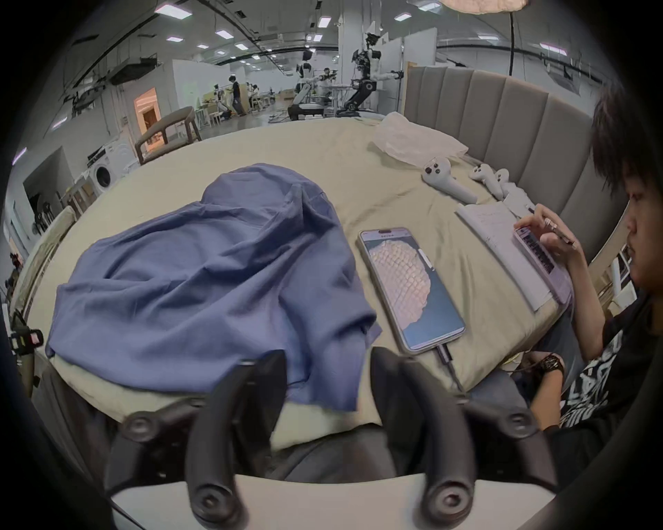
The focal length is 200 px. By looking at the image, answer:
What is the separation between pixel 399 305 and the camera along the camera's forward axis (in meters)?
0.176

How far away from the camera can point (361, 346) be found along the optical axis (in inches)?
5.44

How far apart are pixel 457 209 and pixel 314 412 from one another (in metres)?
0.357

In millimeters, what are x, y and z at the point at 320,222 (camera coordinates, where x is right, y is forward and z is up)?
(-13, 211, 48)

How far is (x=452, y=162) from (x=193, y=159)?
0.857 metres

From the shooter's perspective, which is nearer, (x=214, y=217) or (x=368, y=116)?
(x=214, y=217)

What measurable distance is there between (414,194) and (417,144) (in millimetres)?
198

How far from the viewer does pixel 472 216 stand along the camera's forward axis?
27.7 cm

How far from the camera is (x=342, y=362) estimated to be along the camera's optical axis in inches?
4.95

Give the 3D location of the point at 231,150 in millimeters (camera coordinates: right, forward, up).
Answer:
(-330, 519, 376)

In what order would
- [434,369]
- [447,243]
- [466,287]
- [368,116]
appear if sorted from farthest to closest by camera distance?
[368,116]
[447,243]
[466,287]
[434,369]

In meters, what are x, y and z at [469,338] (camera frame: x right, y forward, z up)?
(0.136, 0.155, -0.072)

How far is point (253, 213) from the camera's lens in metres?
0.244

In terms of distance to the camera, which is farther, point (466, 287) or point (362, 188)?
point (362, 188)

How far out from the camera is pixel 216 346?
0.124 m

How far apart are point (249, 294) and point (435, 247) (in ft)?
0.740

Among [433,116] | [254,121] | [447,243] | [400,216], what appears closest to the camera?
[447,243]

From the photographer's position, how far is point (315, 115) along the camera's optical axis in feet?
9.091

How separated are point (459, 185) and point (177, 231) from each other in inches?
20.00

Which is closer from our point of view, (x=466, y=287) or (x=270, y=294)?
(x=270, y=294)

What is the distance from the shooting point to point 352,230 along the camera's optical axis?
0.251m

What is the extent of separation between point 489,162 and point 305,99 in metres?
4.120

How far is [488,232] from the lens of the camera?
254 mm
